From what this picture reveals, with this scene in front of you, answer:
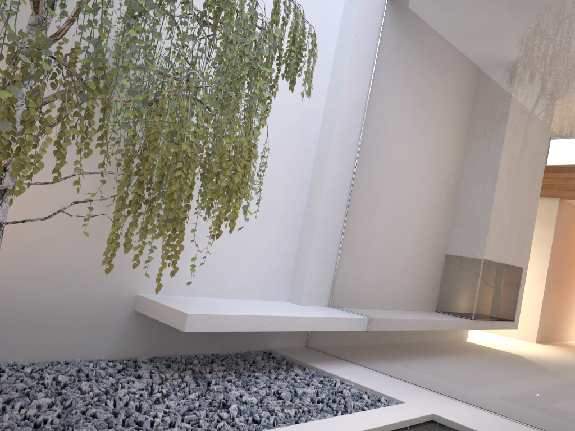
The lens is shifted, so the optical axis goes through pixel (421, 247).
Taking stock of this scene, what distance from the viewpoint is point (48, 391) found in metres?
2.24

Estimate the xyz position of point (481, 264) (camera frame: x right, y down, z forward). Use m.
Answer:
(0.41, 0.12, 3.19)

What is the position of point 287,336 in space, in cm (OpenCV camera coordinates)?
(-110, 75, 397)

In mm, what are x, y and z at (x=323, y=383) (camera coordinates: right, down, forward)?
(-635, 910, 3168)

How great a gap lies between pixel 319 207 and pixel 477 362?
1.79 metres

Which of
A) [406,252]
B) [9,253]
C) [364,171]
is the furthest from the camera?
[364,171]

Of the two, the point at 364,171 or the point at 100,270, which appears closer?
the point at 100,270

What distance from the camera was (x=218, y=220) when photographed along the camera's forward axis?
1659 millimetres

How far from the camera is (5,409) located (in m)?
2.00

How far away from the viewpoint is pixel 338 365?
143 inches

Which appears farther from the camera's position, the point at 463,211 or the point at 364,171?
the point at 364,171

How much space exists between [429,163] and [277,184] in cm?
121

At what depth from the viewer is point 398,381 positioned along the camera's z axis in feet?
11.2

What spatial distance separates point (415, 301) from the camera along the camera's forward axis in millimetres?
3485

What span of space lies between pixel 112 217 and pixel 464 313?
230 cm

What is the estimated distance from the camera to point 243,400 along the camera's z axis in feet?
8.39

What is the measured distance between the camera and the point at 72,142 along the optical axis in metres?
2.67

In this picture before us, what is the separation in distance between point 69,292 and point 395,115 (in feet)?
8.30

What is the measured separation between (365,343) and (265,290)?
2.98 feet

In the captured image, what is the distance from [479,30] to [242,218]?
223cm

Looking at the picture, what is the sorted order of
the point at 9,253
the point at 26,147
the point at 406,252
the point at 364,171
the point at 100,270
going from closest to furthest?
the point at 26,147 → the point at 9,253 → the point at 100,270 → the point at 406,252 → the point at 364,171

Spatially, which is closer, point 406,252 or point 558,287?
point 558,287

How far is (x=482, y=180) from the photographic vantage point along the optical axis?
3.28 metres
